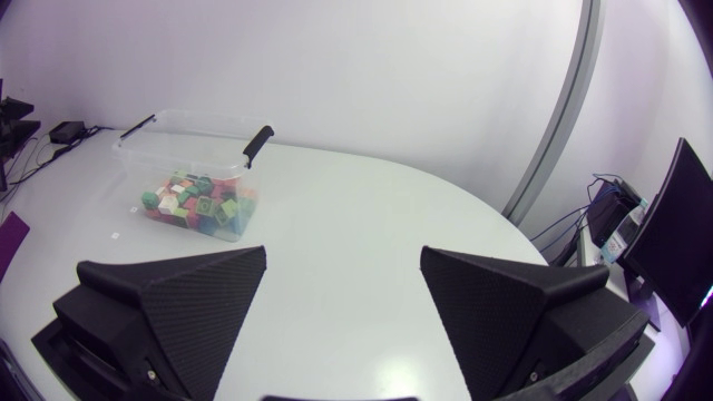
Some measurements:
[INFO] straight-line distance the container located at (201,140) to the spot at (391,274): 46.8 cm
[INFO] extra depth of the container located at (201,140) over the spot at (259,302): 12.6 cm
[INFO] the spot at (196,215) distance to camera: 38.8 cm
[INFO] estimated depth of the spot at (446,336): 33.7 cm
